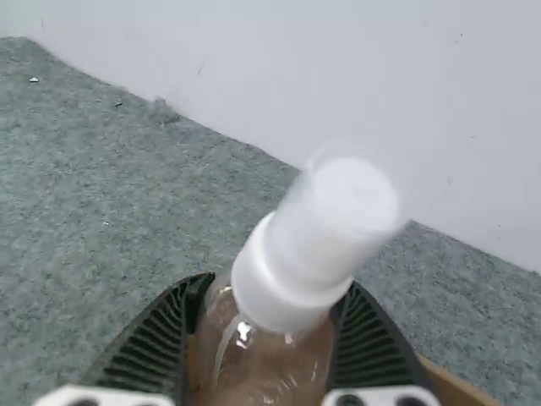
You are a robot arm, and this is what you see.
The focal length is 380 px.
the surface at (432,252) depth - 27.3 cm
the surface at (114,167) depth - 30.5 cm
the surface at (102,90) depth - 40.6 cm
the surface at (477,145) depth - 24.9 cm
the surface at (414,135) depth - 26.8 cm
the surface at (483,211) depth - 26.8 cm
distance from camera to the surface at (112,324) - 20.1 cm
